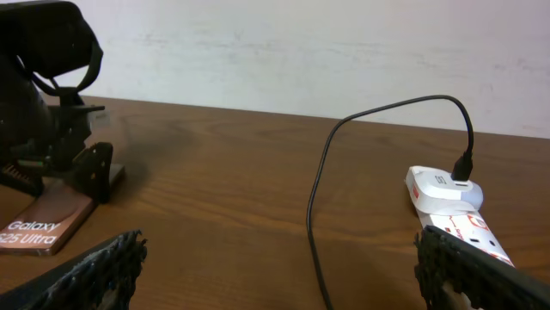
* **the point at 163,27 depth (from camera):** 58.8 cm.
* **range to the point at 66,195:** 36.1 cm.
* **measured distance the point at 152,230 to the point at 66,195:** 13.4 cm.
* **range the point at 73,215 to the point at 204,249:** 16.6 cm.
* **distance from camera to the point at 73,215:** 33.0 cm.
* **closer one (the point at 152,230, the point at 485,286):** The point at 485,286.
* **the point at 204,249 observed depth:** 30.9 cm.
